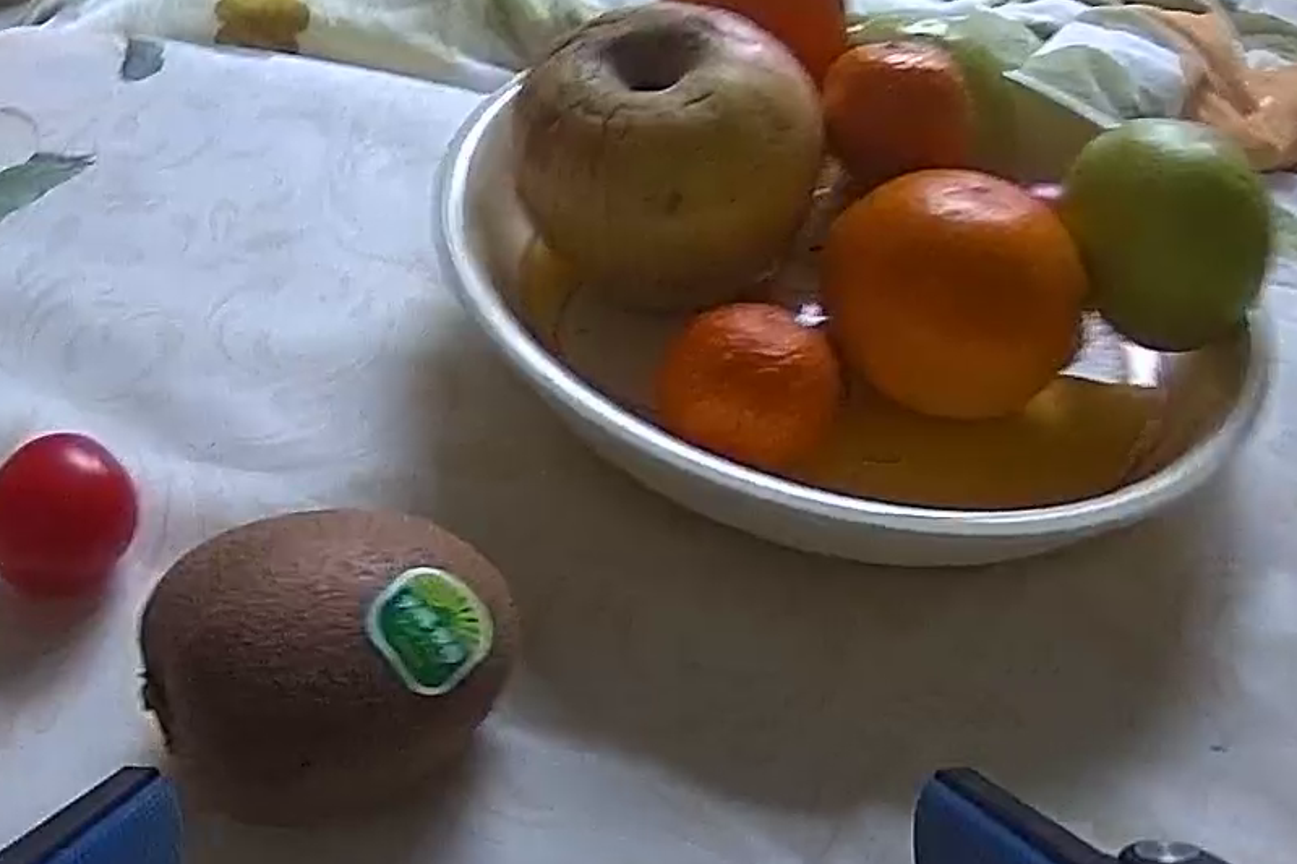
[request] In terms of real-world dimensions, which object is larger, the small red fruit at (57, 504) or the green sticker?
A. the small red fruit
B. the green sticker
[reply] A
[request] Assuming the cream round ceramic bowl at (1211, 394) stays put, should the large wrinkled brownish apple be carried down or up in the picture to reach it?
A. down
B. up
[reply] A
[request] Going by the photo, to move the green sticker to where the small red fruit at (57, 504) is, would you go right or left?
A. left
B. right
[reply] A
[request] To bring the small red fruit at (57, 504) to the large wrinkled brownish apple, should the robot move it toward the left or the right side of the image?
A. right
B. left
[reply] A
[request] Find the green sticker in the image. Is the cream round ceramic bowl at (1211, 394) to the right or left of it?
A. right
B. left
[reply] A
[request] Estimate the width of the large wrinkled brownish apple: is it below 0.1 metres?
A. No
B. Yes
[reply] B
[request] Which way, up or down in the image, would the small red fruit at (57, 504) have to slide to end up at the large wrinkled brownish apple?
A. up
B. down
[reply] A
